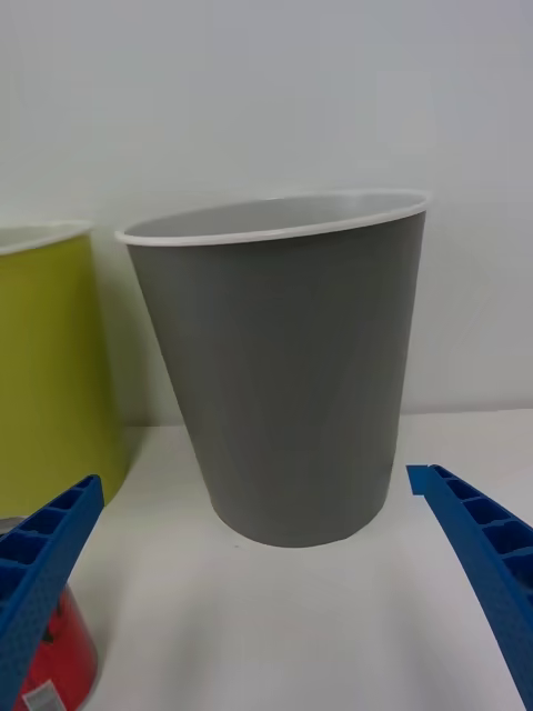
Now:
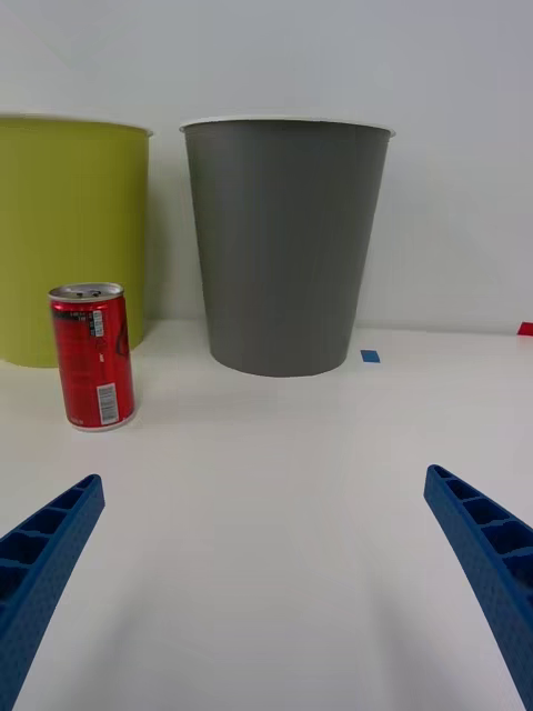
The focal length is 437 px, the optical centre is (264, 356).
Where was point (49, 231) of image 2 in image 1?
out of view
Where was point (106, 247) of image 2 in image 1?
[46, 403]
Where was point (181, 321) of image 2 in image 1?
[176, 426]
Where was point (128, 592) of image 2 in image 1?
out of view
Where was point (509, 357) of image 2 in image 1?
out of view
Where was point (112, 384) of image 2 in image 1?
[48, 682]
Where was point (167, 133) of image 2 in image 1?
[120, 210]
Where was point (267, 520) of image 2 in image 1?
out of view
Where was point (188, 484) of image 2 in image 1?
out of view
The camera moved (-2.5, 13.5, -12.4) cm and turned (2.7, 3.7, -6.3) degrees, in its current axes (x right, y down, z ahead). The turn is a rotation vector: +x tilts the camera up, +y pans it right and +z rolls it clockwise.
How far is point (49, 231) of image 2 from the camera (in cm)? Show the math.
Same point in image 1: out of view, so can't triangulate
Estimated depth ≈ 38.8 cm
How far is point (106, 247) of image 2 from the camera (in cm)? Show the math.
Same point in image 1: (46, 403)
Lens distortion: small
With the camera's turn undone = (46, 403) rotated by (-2.7, -3.7, 6.3) degrees = (3, 399)
Shift in y = 399 - 247 = 152 px
Pixels from centre = 399 - 356 = 43 px
Depth = (focal length * move down - pixels from centre * move ahead) / shift = (437 * 13.5 - 43 * (-12.4)) / 152 = (5899.5 - (-533.2)) / 152 = 6432.7 / 152 = 42.3 cm
